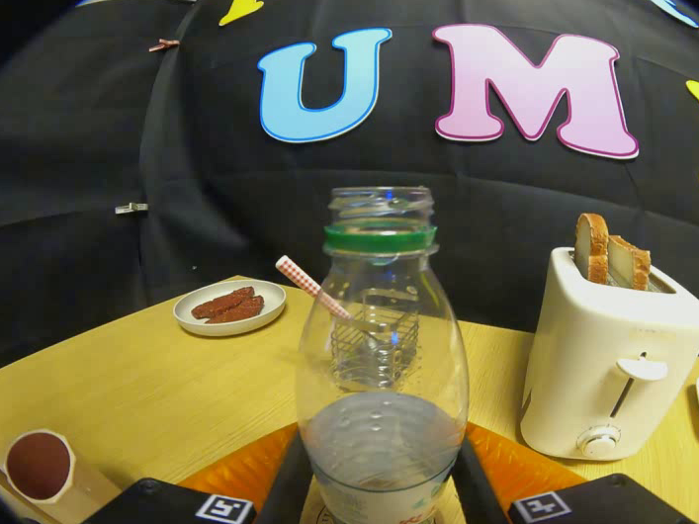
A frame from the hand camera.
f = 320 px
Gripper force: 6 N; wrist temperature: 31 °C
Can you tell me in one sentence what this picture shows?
A clear plastic bottle is held up close by a gripper over a light wooden table, with a toaster, a plate of food and other items around it.
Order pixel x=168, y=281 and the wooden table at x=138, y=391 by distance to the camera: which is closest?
The wooden table at x=138, y=391.
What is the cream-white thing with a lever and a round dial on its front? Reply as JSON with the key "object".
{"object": "toaster"}
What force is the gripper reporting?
The gripper is reporting a force of 6 N.
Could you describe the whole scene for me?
A gripper with orange fingers and black-and-white markers is at a light wooden table, with a clear bottle right in front of the camera. Around it are a toaster with bread sticking out, a pale plate of reddish-brown food, a wire basket and a cup-like container. Behind the table hangs black fabric decorated with a blue letter U and a pink letter M.
